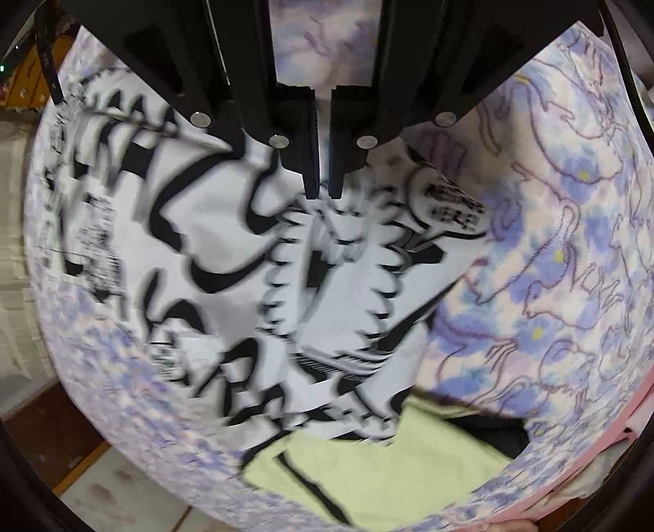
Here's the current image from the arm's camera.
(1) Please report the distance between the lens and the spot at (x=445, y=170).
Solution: 0.145 m
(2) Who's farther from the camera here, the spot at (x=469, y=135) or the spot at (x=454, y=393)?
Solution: the spot at (x=454, y=393)
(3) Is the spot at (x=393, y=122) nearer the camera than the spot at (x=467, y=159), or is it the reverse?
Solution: the spot at (x=393, y=122)
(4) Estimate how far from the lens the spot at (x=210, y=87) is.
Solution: 0.054 m
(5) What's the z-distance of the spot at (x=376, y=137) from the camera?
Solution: 0.074 m
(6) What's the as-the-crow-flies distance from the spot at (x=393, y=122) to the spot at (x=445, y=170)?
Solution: 0.098 m
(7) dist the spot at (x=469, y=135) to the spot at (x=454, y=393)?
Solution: 0.208 m
